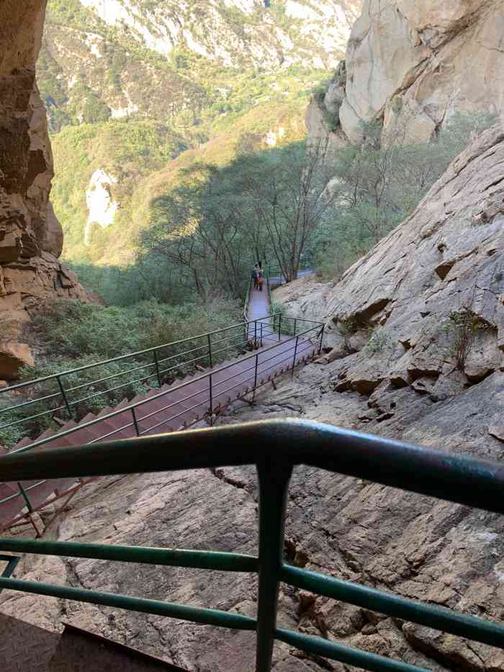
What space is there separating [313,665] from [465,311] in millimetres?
4262

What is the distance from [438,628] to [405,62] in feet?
113

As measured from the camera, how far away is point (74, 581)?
300 centimetres

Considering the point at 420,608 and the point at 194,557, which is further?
the point at 194,557

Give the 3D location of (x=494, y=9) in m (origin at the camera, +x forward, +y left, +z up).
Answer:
(20.84, -14.48, 19.53)

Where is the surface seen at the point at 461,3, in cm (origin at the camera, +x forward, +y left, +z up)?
(2125, -1278, 2022)

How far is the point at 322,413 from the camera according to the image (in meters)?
5.18

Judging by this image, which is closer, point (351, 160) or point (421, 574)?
point (421, 574)

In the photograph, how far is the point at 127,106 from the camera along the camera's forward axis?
79562 millimetres

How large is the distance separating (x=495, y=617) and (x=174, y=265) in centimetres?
2046

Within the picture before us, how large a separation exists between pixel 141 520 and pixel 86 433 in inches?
62.1

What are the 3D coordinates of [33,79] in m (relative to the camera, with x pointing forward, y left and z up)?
(10.38, 6.50, 7.62)

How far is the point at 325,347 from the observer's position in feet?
29.0

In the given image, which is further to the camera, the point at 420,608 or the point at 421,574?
the point at 421,574

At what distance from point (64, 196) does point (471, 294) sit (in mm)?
80218

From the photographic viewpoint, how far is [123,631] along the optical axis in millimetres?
2490

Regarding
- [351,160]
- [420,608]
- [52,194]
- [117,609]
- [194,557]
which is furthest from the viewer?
[52,194]

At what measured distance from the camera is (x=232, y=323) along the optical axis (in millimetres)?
12750

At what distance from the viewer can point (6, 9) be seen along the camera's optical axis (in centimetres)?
804

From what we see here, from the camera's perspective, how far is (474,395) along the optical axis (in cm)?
369

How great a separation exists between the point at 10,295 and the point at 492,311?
14.0 metres

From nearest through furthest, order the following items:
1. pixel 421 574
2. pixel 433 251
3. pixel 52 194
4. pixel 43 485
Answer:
pixel 421 574 < pixel 43 485 < pixel 433 251 < pixel 52 194

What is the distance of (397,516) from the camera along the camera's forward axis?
8.97ft
